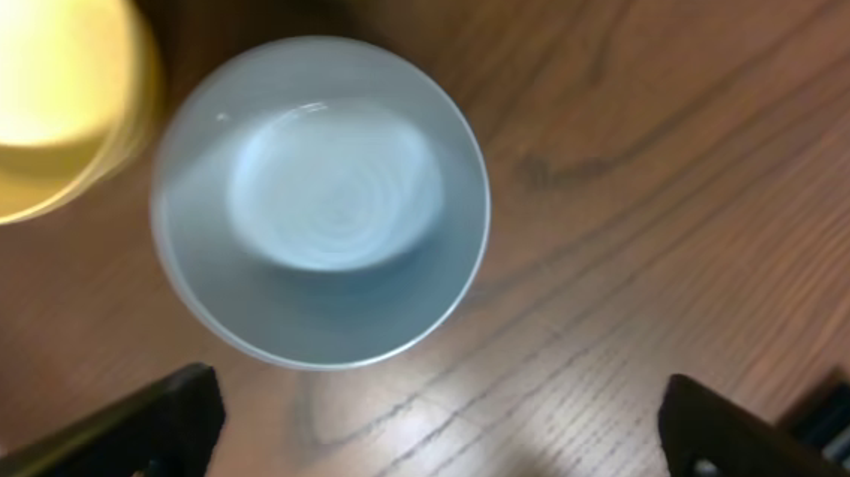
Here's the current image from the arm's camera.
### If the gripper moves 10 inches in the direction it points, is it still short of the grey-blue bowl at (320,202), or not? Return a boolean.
False

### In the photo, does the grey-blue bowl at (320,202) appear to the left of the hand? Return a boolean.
True

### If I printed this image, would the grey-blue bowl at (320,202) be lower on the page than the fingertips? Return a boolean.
False

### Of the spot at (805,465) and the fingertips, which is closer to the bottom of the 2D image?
The spot at (805,465)

